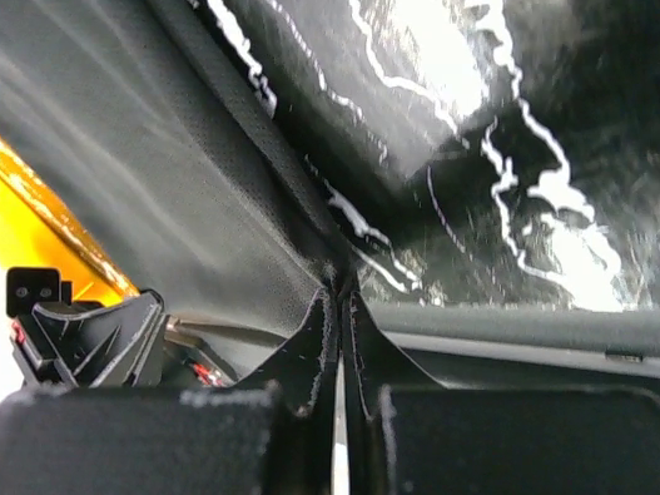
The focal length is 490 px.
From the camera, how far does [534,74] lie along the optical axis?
8.1cm

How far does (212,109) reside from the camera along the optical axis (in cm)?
14.1

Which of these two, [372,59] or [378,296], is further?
[378,296]

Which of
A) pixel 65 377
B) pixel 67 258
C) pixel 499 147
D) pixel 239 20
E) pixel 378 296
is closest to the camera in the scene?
pixel 499 147

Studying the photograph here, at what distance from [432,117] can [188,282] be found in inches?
8.40

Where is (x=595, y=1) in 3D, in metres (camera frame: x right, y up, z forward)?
(0.038, 0.035, 0.068)

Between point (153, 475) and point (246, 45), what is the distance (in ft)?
0.371

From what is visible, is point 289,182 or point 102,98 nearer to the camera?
point 289,182

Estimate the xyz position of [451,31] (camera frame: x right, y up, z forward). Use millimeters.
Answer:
(22, 38, 85)

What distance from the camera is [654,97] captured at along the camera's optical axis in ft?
0.235

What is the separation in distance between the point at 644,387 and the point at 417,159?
8.6 cm

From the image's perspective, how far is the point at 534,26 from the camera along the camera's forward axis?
76 millimetres

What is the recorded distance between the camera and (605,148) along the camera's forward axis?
83mm

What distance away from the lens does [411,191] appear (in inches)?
4.85

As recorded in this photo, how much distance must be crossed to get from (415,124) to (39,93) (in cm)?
18.8

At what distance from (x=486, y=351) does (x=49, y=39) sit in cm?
18.7

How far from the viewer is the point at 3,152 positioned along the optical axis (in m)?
0.416

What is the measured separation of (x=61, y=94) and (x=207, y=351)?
29.8cm

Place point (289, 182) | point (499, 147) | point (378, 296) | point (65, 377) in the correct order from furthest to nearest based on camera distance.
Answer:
point (65, 377) → point (378, 296) → point (289, 182) → point (499, 147)

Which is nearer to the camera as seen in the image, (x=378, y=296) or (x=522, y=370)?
(x=522, y=370)

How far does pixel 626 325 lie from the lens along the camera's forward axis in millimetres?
109

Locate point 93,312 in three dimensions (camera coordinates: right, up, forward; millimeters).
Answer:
(-163, -45, 343)

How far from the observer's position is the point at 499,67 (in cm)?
8.4
